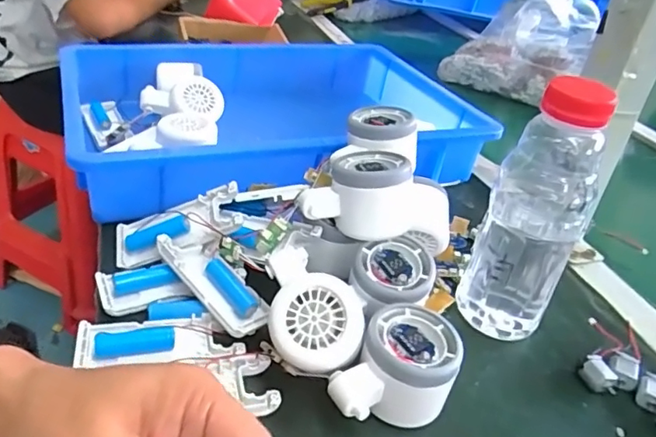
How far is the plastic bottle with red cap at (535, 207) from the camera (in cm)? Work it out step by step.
Edge pixels: (591, 79), (488, 337)
Physical size ~ 19.9 cm
Size in the image = sqrt((591 - 488)**2 + (337 - 79)**2) = 278 px
Focal length ~ 540 px
Depth = focal length * physical size / size in the image = 540 * 19.9 / 278 = 38.7 cm
